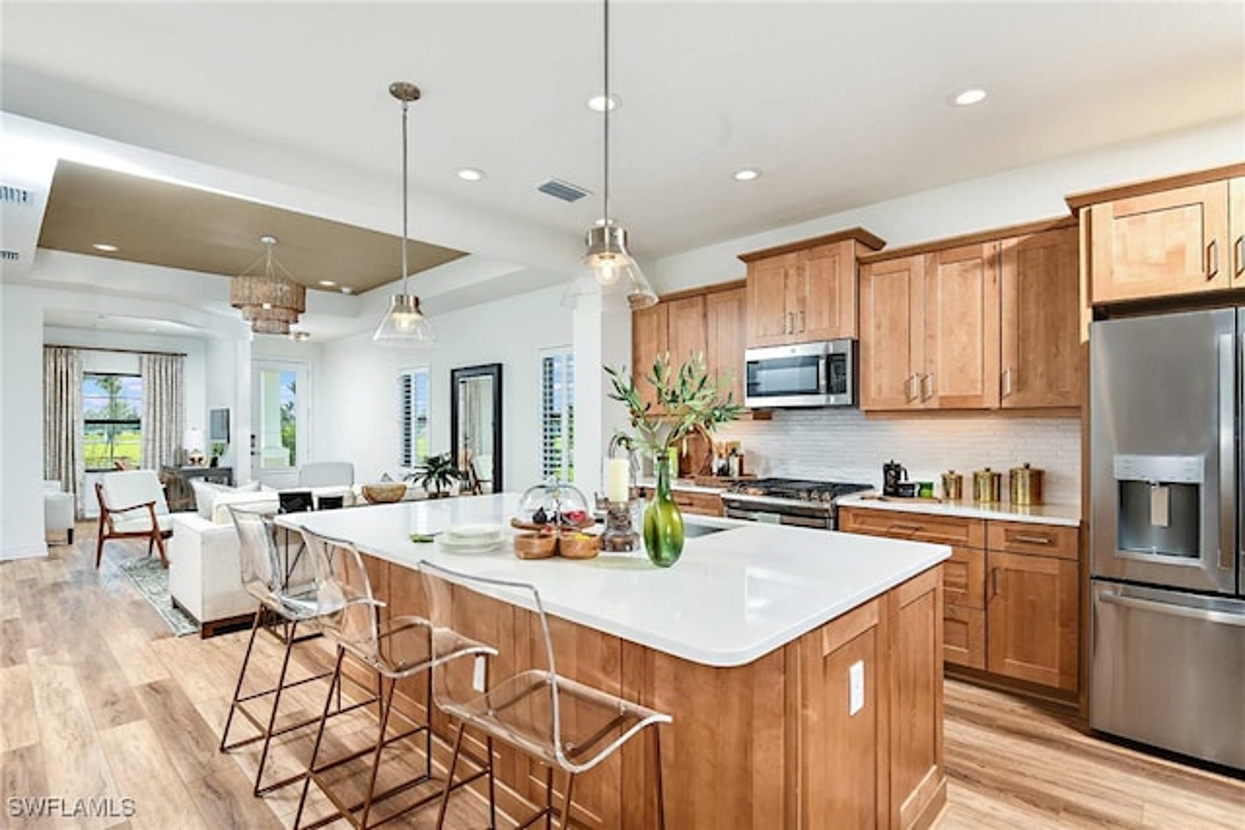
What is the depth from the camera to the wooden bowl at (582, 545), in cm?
216.8
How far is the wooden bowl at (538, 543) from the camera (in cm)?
219.5
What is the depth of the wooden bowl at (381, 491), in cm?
464.5
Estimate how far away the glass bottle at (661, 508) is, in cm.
199.9
